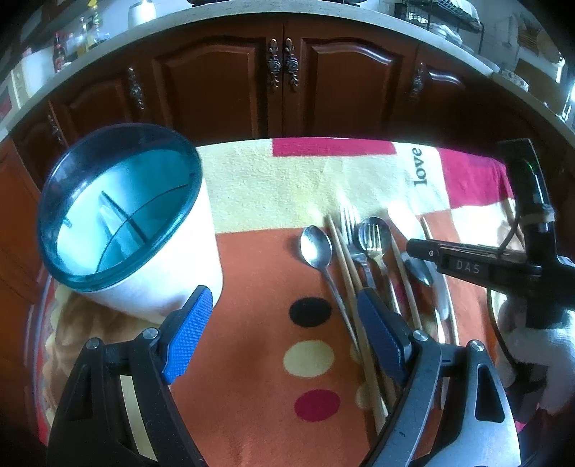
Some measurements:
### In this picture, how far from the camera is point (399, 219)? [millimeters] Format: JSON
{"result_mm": 224}

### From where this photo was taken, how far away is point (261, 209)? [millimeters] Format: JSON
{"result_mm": 236}

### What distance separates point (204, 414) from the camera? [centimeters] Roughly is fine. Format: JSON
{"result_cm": 12}

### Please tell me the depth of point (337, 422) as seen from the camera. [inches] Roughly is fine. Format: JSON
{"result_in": 5}

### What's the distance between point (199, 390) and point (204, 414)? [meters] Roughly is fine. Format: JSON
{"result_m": 0.02}

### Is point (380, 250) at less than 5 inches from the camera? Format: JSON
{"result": false}

